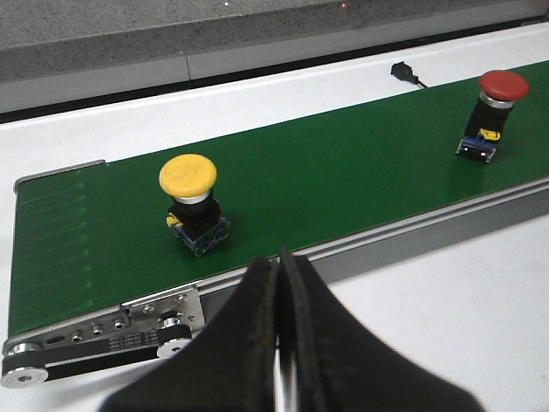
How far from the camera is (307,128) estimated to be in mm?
423

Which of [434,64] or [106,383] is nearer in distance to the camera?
[106,383]

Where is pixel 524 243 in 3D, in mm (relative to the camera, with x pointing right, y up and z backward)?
(241, -36, -417)

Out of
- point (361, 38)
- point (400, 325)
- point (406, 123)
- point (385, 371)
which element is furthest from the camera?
point (361, 38)

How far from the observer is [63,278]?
1.053 ft

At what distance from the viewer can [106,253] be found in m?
0.334

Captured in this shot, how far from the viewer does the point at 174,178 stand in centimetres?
27.8

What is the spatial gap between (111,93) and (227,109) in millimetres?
153

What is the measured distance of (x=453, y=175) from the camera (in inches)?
14.96

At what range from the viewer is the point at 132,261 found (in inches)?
12.95

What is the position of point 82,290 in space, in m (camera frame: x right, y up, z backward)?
(-0.138, -0.060, -0.314)

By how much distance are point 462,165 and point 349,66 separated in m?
0.281

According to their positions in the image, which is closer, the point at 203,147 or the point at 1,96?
the point at 203,147

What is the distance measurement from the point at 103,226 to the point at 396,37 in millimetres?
494

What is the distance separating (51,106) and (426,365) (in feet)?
1.694

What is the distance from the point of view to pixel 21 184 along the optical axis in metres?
0.380

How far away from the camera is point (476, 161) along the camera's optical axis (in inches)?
15.37

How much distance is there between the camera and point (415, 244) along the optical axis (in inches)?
16.23

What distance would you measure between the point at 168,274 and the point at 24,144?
0.312 m

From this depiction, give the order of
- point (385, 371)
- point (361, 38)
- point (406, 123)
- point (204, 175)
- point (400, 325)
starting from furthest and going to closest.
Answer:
1. point (361, 38)
2. point (406, 123)
3. point (400, 325)
4. point (204, 175)
5. point (385, 371)

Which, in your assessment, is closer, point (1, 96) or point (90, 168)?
point (90, 168)

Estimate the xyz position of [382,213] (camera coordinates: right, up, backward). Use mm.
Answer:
(89, -6, -354)

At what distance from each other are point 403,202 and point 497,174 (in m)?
0.094
